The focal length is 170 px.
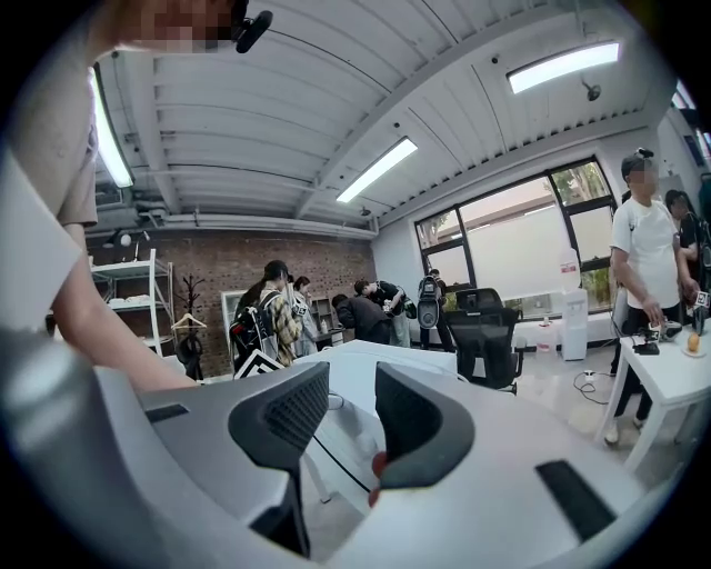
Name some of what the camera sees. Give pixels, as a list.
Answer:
- table (339, 440)

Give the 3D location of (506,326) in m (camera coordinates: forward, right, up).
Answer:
(0.898, 1.027, -0.300)

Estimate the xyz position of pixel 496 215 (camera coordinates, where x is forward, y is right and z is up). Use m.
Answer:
(2.262, 2.408, 1.153)

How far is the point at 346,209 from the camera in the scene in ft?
10.517

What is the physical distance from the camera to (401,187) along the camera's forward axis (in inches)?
104.16

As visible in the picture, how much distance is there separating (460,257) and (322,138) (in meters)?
2.925

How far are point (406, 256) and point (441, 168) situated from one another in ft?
6.121

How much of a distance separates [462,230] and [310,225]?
2.763 meters

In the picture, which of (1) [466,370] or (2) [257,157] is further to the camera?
(2) [257,157]

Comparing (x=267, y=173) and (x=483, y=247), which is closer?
(x=267, y=173)

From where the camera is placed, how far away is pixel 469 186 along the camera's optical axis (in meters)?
2.297

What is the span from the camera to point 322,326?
2745 millimetres

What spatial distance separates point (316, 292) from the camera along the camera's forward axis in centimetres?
312.5

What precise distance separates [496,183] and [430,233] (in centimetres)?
156.5

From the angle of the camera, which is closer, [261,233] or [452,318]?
[452,318]

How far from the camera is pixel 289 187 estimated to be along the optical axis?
7.304ft

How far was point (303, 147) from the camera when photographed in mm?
1553

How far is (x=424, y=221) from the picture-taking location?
334.0cm
